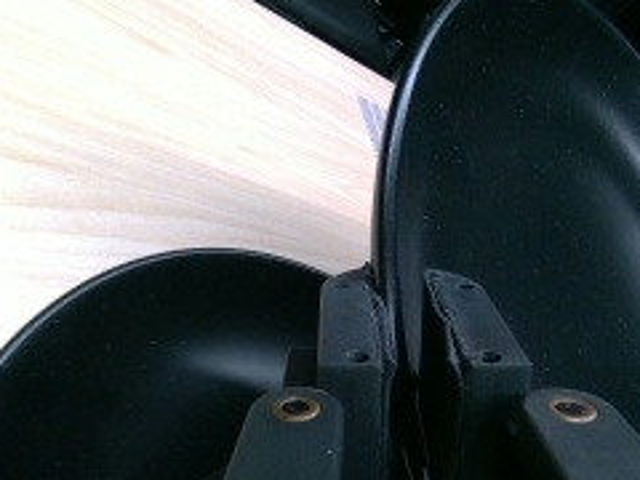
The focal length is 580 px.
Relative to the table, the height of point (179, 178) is 0 mm.
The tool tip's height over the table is 115 mm.
